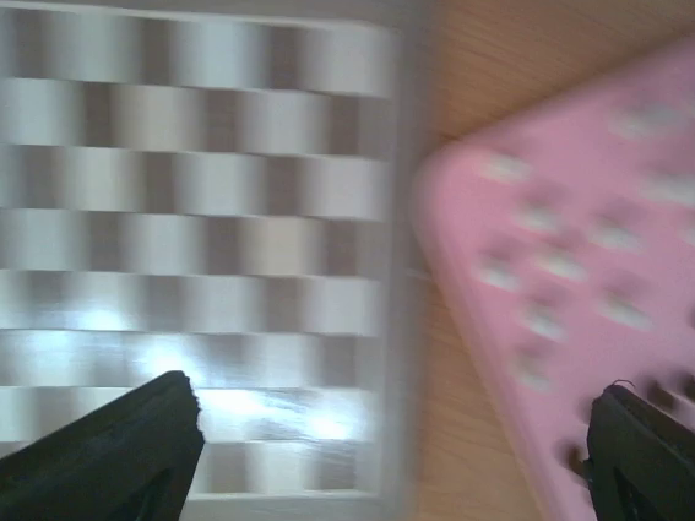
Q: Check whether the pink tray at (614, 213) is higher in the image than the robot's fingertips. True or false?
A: true
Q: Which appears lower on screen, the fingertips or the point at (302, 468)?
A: the point at (302, 468)
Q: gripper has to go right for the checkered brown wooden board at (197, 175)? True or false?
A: false
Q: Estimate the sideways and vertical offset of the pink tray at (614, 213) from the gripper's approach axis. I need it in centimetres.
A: 11.7 right, 3.0 down
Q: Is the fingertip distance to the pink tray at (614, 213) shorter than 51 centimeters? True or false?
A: true
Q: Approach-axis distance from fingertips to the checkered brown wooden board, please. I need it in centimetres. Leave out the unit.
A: 15.1
